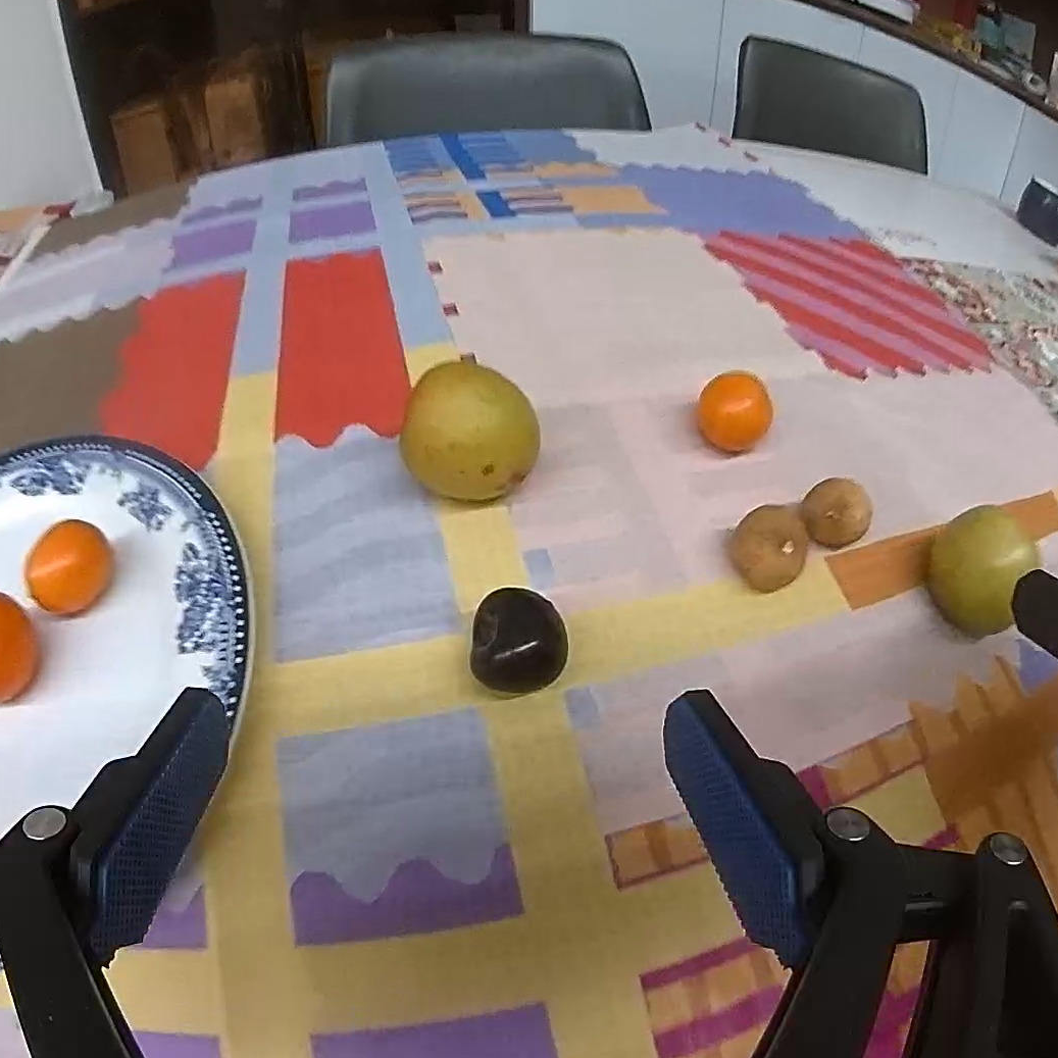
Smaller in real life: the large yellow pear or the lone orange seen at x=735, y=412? lone orange
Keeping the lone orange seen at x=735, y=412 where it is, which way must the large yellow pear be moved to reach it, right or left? right
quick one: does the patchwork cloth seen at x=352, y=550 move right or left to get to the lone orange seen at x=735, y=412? right
